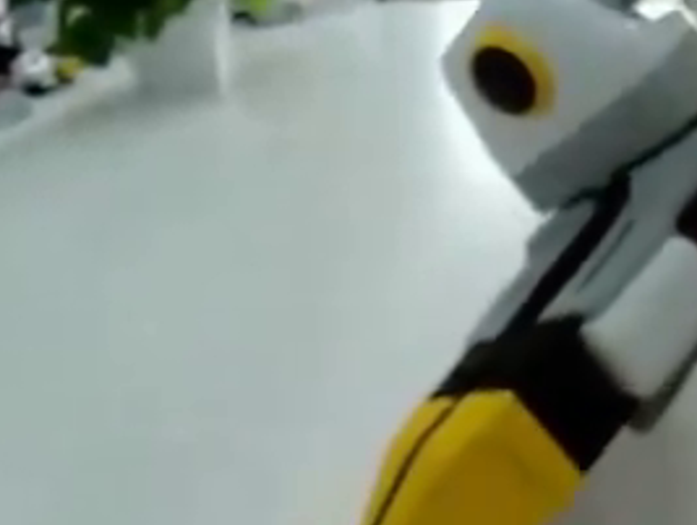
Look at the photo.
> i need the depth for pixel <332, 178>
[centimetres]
About 38.0 cm.
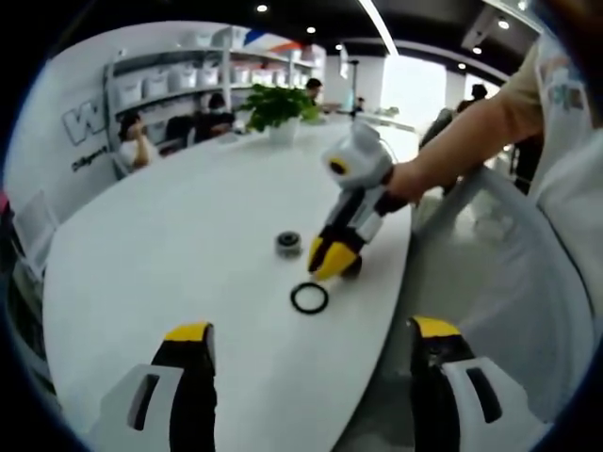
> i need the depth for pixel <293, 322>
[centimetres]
About 21.4 cm.
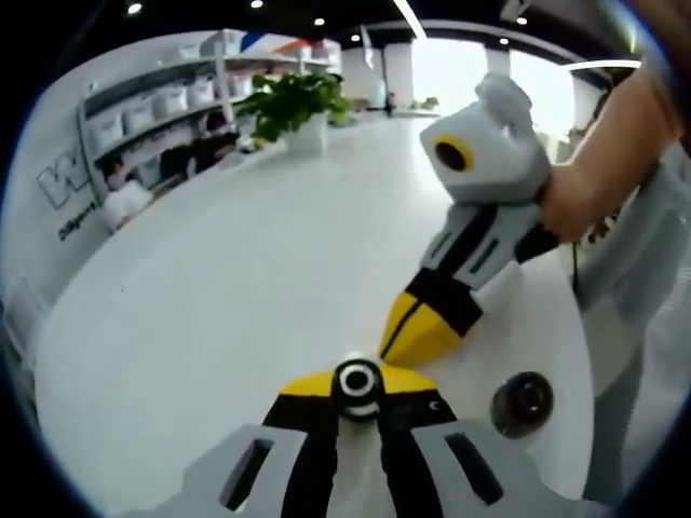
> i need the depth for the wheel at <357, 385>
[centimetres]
About 11.5 cm.
